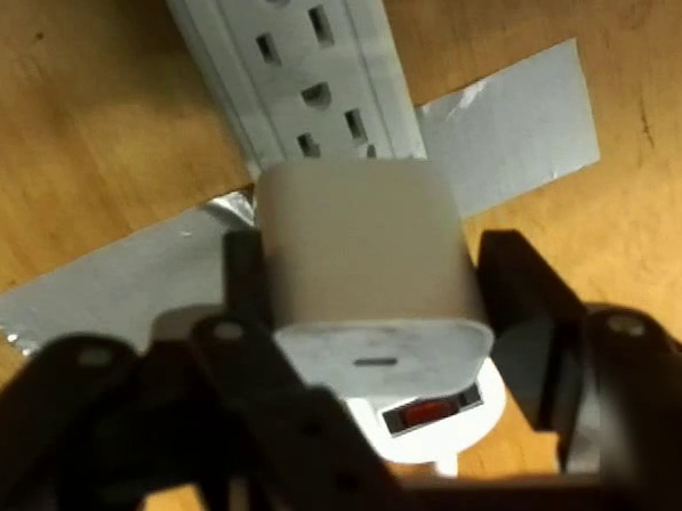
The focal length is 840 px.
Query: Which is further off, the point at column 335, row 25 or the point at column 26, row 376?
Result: point at column 335, row 25
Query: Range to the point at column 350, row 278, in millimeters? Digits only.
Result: 164
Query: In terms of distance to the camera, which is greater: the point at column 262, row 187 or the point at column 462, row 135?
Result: point at column 462, row 135
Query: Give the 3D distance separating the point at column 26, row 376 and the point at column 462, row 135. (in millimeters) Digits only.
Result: 177
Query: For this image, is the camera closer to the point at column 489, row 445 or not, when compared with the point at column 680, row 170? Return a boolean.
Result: false
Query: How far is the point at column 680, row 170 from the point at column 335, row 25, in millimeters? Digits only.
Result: 154
